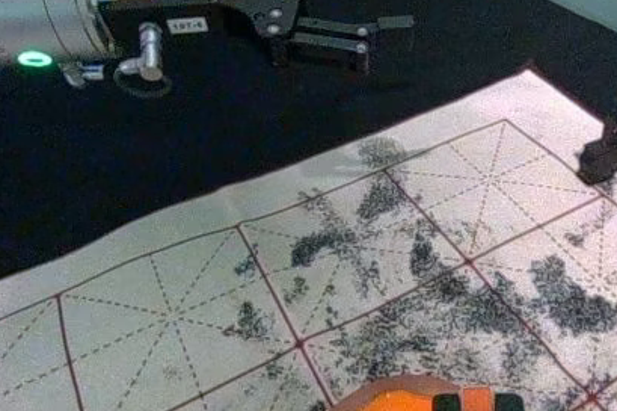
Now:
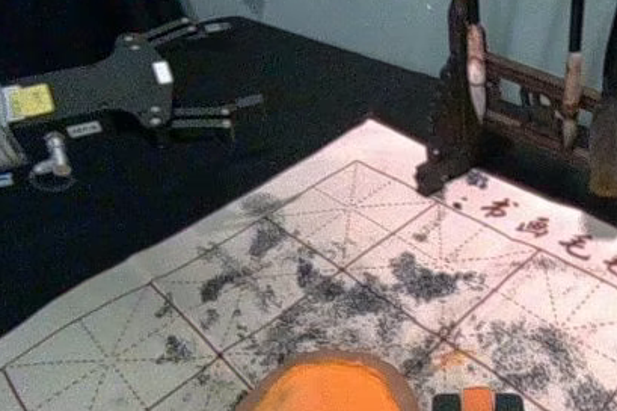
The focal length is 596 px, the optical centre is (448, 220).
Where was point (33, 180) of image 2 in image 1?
[118, 80]
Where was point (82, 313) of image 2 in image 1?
[155, 247]
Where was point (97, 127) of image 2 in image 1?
[202, 25]
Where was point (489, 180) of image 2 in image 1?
out of view
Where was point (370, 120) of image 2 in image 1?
[529, 71]
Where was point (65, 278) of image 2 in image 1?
[148, 198]
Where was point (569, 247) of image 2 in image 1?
out of view
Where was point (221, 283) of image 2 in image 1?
[317, 244]
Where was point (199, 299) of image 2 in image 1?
[289, 261]
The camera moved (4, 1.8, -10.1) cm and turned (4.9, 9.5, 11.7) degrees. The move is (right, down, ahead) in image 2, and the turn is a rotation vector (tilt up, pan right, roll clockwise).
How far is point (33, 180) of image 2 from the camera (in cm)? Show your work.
In image 1: (118, 80)
Lens distortion: small
Corrected for the turn = (118, 80) rotated by (-4.9, -9.5, -11.7) degrees = (-39, 207)
Disparity in x = -39 - 33 = -72 px
Pixels from centre = -39 - 448 = -487 px
Depth = (focal length * move right - pixels from centre * move ahead) / disparity = (596 * 4 - (-487) * (-10.1)) / (-72) = (2384 - 4918.7) / (-72) = -2534.7 / (-72) = 35.2 cm
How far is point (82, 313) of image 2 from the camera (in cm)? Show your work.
In image 1: (155, 247)
Lens distortion: small
Corrected for the turn = (155, 247) rotated by (-4.9, -9.5, -11.7) degrees = (35, 381)
Disparity in y = 381 - 313 = 68 px
Pixels from centre = 381 - 220 = 161 px
Depth = (focal length * move down - pixels from centre * move ahead) / disparity = (596 * 1.8 - 161 * (-10.1)) / 68 = (1072.8 - (-1626.1)) / 68 = 2698.9 / 68 = 39.7 cm
